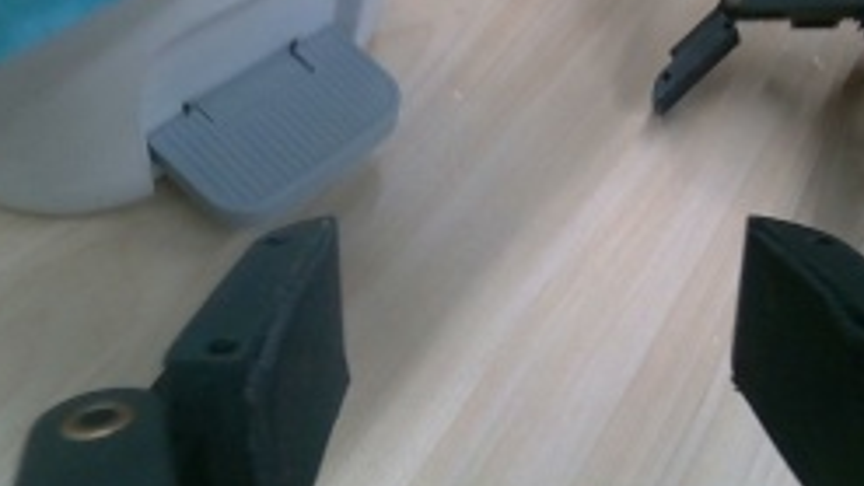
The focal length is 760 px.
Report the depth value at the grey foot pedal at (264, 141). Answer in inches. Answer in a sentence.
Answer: The image puts the grey foot pedal at (264, 141) at a depth of 8.3 inches.
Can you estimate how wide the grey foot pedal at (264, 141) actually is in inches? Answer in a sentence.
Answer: In reality, the grey foot pedal at (264, 141) is 1.6 inches wide.
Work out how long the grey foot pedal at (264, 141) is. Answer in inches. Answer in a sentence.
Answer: The length of the grey foot pedal at (264, 141) is about 2.6 inches.
